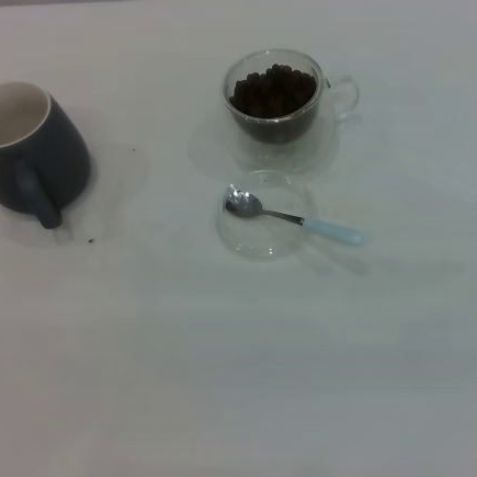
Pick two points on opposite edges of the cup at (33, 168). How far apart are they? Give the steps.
Real span ≈ 11.3 cm
Edges: (33, 86), (33, 214)
Span in pixels = 214 - 86 = 128 px
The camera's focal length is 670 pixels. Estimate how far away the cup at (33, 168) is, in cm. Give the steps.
Depth = focal length · real span / span in pixels = 670 · 11.3 / 128 = 59.1 cm
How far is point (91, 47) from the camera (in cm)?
70.9
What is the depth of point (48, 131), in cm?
54.1
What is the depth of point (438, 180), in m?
0.590
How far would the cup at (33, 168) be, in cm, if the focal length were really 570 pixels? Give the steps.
Depth = focal length · real span / span in pixels = 570 · 11.3 / 128 = 50.3 cm
